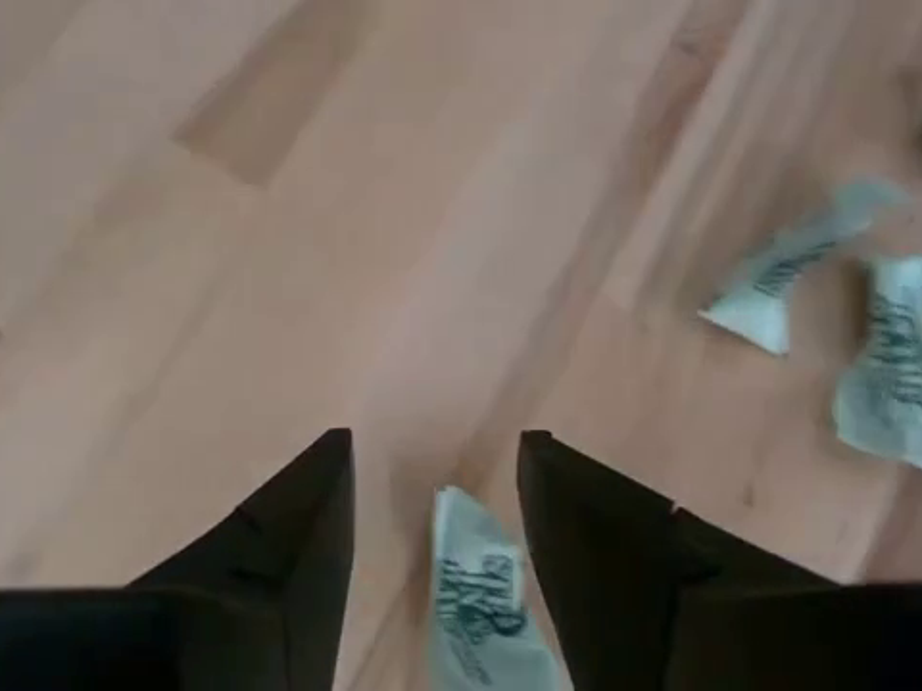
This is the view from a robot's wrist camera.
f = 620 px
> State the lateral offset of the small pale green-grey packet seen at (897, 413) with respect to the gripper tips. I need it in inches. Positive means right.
+4.5
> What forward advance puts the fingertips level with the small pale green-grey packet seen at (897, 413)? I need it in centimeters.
3.8
